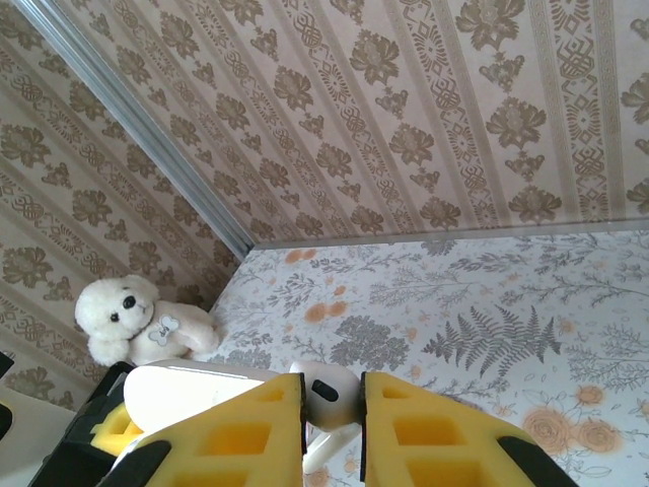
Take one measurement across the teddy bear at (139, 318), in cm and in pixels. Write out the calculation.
Real size ≈ 19.4 cm
Endpoints: (83, 329), (198, 307)
Size in pixels = √((198 - 83)² + (329 - 307)²) = 117 px
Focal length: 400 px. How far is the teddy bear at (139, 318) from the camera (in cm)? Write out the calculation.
Distance = focal length · real size / size in pixels = 400 · 19.4 / 117 = 66.3 cm
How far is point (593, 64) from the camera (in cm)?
41.2
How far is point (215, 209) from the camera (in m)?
0.897
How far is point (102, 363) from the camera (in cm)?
63.9
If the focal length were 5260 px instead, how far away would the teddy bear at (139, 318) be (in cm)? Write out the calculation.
Distance = focal length · real size / size in pixels = 5260 · 19.4 / 117 = 872.2 cm
